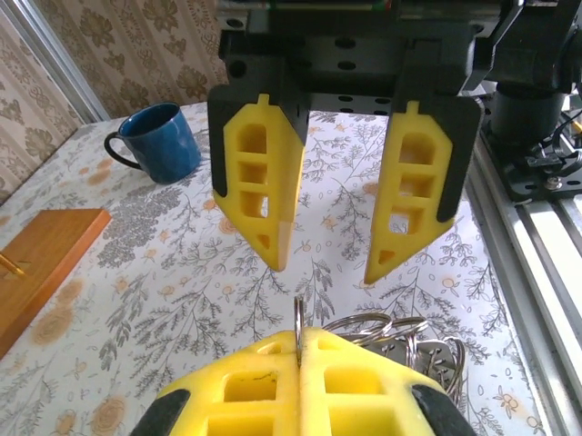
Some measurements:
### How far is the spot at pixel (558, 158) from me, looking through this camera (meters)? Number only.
0.347

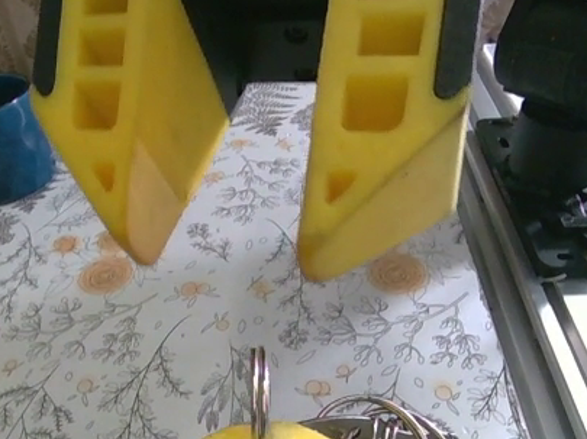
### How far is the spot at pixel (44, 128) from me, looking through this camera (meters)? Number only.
0.111

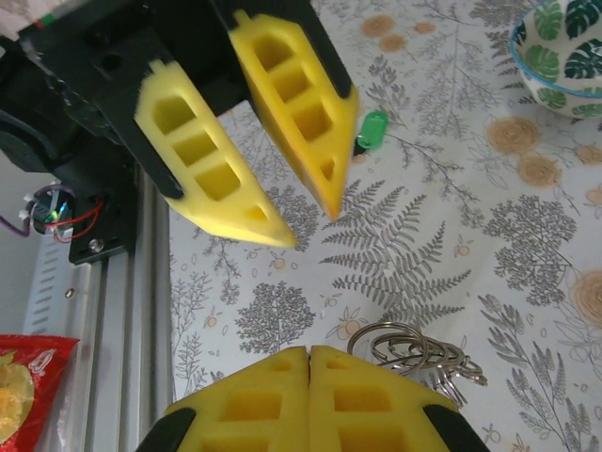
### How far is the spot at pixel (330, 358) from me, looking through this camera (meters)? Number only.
0.082

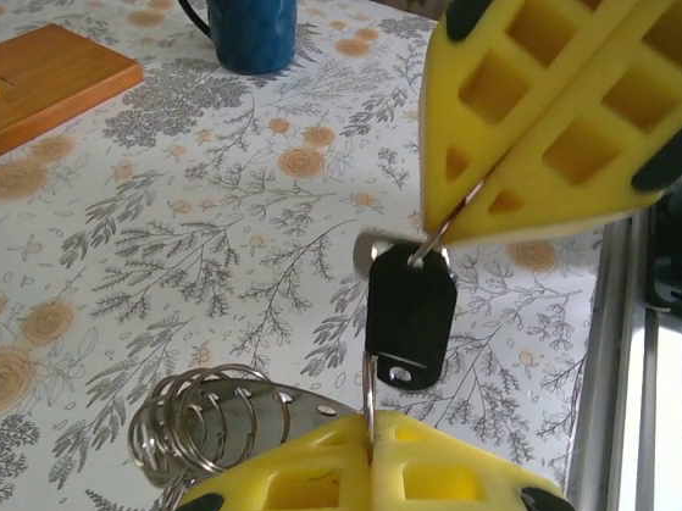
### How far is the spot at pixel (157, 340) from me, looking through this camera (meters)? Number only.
0.291

